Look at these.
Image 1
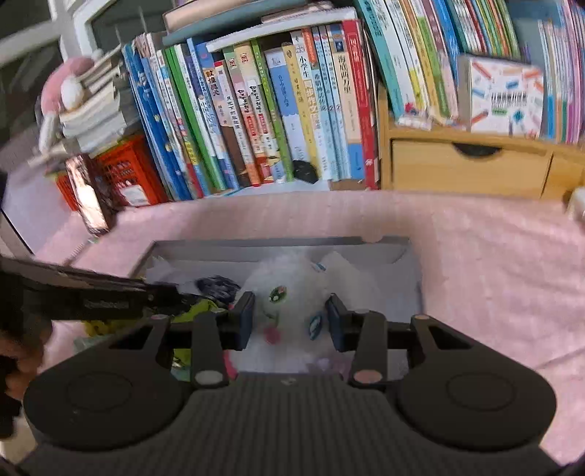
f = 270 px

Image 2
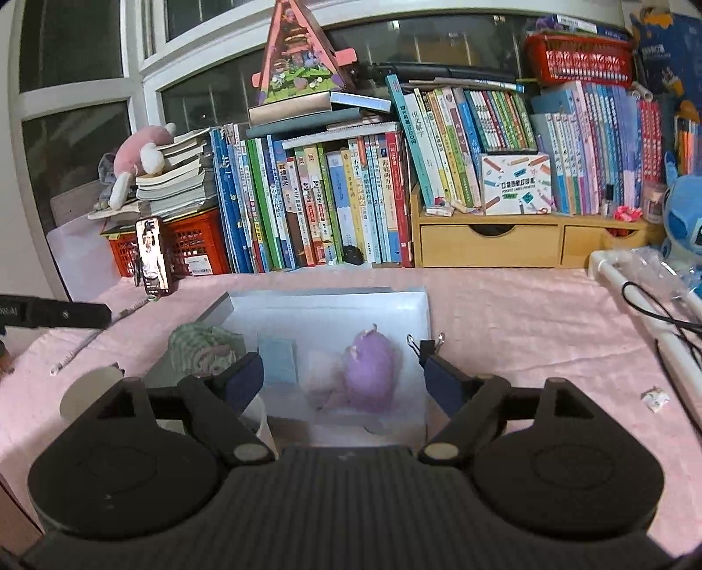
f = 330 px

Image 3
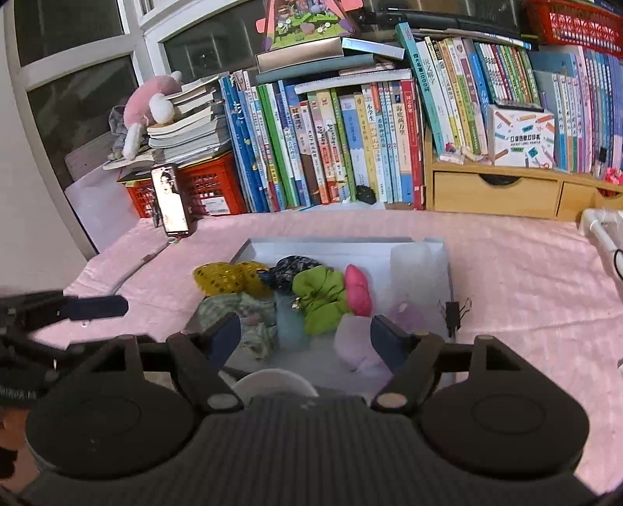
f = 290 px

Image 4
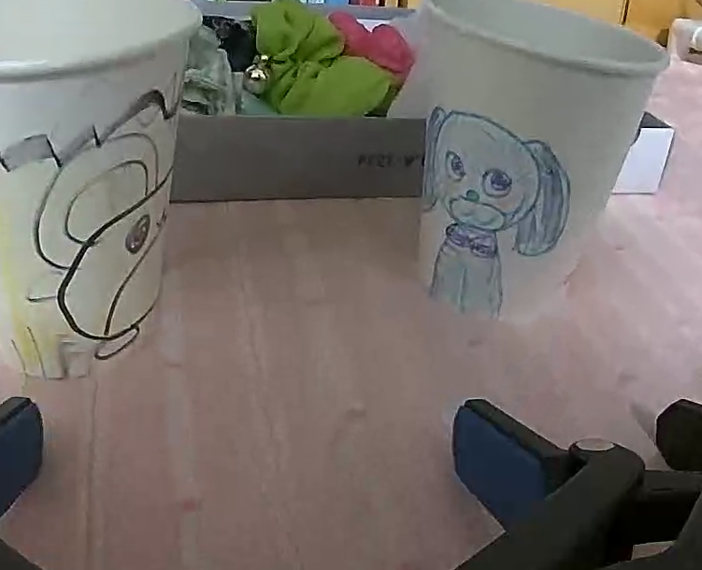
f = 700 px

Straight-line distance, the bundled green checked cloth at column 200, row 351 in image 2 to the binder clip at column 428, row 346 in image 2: 236 millimetres.
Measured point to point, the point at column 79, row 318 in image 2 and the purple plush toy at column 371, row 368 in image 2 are 240 millimetres apart.
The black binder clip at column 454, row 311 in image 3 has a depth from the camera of 265 millimetres.
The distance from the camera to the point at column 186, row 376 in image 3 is 65 millimetres.
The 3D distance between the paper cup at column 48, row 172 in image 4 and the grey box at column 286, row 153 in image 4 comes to 131 millimetres.
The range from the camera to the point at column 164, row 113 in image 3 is 510 millimetres.
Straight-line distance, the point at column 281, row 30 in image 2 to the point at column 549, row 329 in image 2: 692 millimetres.
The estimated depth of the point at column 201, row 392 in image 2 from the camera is 80 millimetres.
